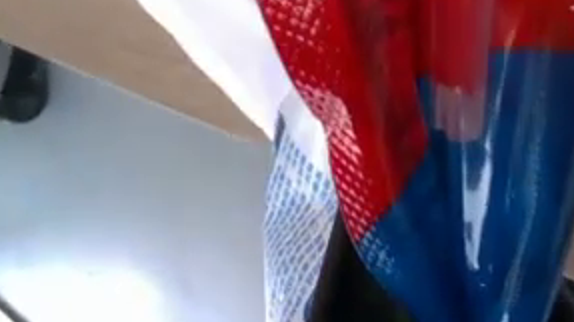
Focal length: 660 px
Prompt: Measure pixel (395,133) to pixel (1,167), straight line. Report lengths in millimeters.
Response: 2254 mm.

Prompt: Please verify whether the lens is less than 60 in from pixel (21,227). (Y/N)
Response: N.

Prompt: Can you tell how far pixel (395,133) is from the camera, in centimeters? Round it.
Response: 6 cm.

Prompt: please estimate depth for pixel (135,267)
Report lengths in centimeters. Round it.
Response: 177 cm.

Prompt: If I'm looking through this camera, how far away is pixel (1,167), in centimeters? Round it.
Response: 214 cm.

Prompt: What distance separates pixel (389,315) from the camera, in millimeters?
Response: 77 mm.

